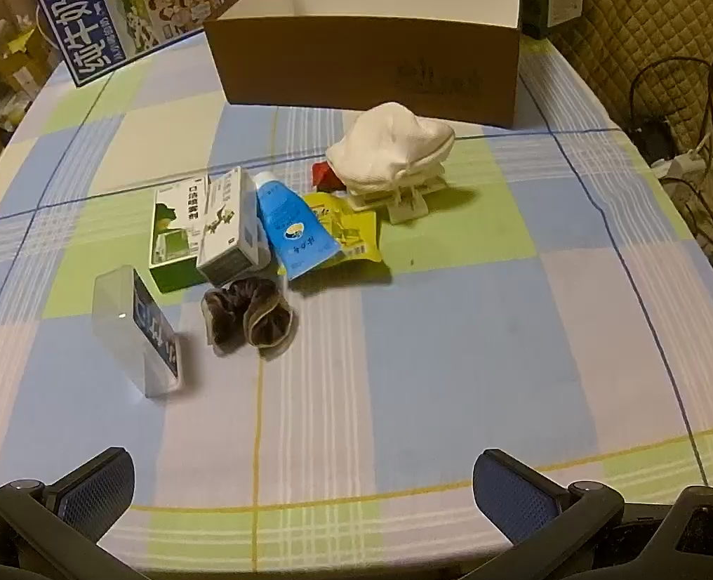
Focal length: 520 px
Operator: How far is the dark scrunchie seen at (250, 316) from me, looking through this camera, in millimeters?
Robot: 361 millimetres.
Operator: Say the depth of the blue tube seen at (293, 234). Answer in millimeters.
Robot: 428 millimetres.
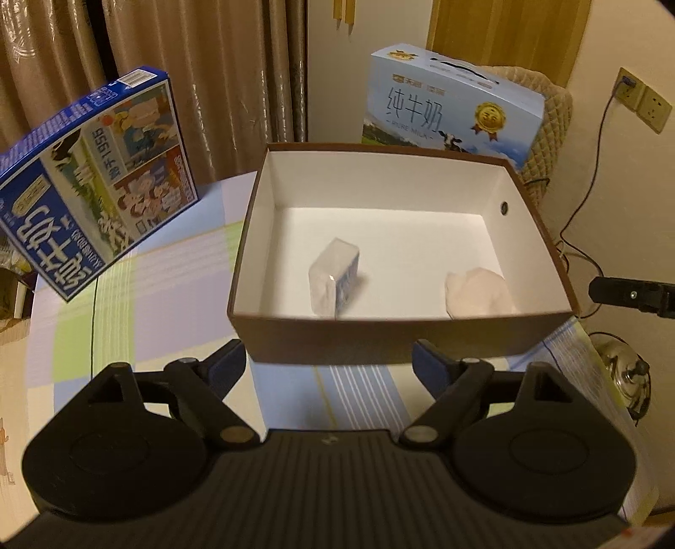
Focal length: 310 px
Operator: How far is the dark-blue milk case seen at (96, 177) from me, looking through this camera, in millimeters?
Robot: 304 millimetres.
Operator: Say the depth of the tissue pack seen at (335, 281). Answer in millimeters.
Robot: 301 millimetres.
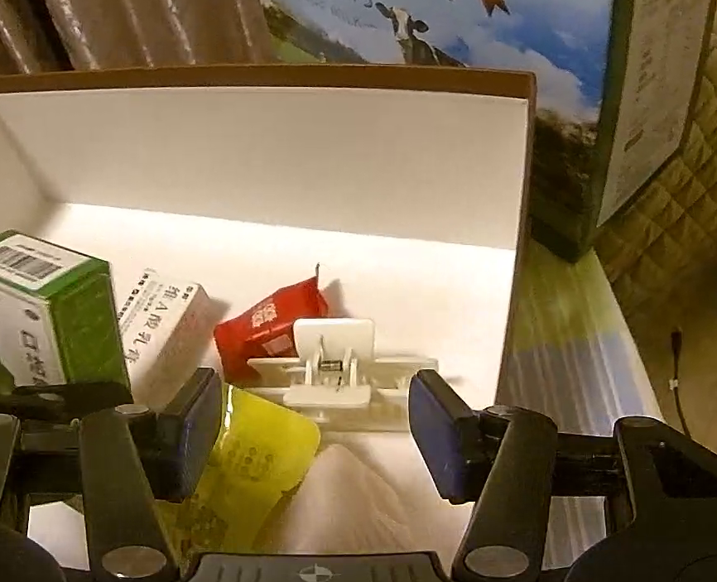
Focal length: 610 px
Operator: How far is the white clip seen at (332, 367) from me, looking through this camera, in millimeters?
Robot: 261 millimetres.
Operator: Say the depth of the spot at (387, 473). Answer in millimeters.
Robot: 265 millimetres.
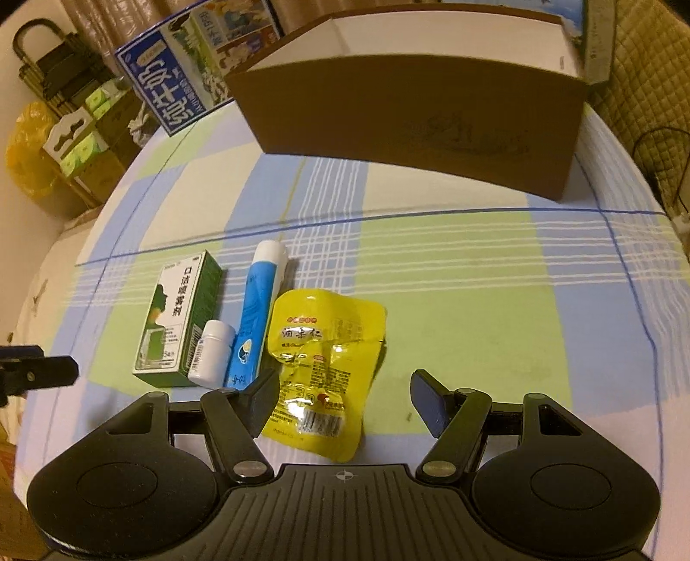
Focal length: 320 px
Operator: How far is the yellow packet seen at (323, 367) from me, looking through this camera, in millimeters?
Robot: 199 millimetres.
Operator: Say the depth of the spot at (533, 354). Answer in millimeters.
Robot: 180 millimetres.
